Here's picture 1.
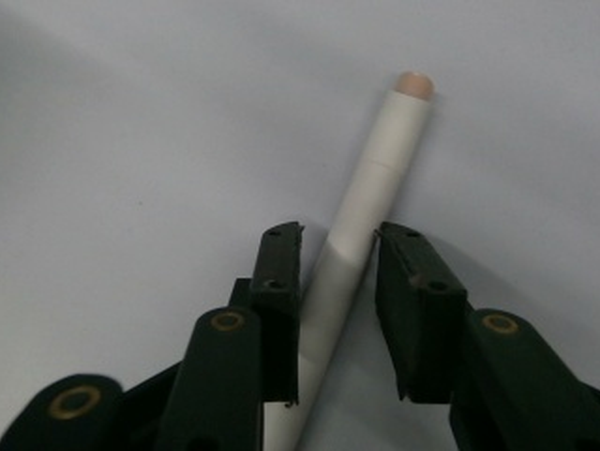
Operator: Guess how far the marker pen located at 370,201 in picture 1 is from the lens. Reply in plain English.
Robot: I'd say 0.112 metres.
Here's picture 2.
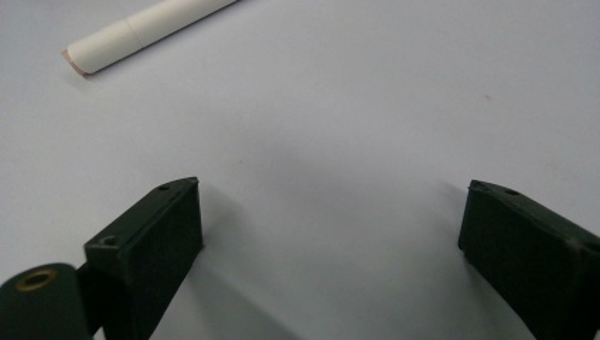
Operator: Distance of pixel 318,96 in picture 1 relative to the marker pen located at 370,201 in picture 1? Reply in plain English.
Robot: The distance is about 0.036 metres.
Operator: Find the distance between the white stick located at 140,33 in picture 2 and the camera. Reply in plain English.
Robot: 0.130 metres.
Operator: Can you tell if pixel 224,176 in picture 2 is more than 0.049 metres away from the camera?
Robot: yes
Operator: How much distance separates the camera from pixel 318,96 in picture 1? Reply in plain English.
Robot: Its depth is about 0.122 metres.
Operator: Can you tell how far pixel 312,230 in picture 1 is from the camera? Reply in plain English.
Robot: 0.116 metres from the camera.
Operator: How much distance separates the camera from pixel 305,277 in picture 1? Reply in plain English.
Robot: 0.112 metres from the camera.
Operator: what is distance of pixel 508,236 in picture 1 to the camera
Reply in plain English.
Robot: Estimated at 0.112 metres.
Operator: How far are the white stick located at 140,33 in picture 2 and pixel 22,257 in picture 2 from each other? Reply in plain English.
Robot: Around 0.095 metres, point to point.
